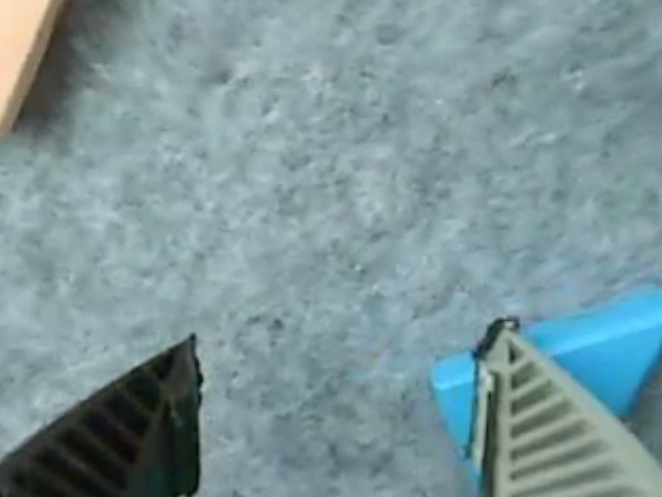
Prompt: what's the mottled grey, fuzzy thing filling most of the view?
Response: It's a carpet-like or felt-like surface.

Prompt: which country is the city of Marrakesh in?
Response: Morocco

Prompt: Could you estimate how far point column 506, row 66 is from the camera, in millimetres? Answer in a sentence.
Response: The distance between the camera and point column 506, row 66 comes out to 121mm.

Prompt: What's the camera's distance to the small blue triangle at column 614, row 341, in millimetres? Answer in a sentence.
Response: Relative to the camera, the small blue triangle at column 614, row 341 sits at a depth of 127mm.

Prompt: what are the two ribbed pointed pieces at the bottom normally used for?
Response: They are used for grasping and holding objects.

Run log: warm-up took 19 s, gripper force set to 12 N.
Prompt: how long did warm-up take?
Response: Warm-up took 19 s.

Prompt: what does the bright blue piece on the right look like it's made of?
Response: Smooth plastic, by the look

